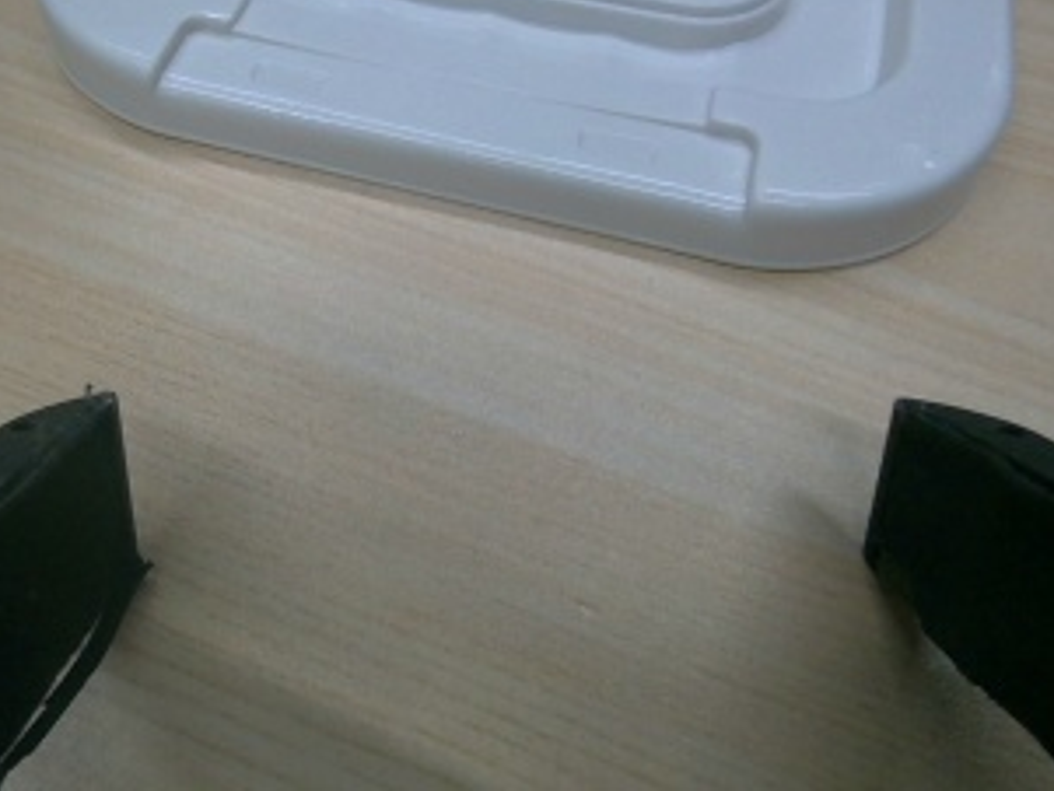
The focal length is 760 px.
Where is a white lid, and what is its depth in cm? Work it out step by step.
Position in the image: (733, 106)
Endpoints: (113, 110), (1006, 110)
Apparent span = 1006 − 113 = 893 px
Physical span ≈ 14.1 cm
Depth = focal length × physical span / apparent span = 760 × 14.1 / 893 = 12.0 cm
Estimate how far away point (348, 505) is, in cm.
10.0
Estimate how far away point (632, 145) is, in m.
0.114
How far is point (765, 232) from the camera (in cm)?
11.0
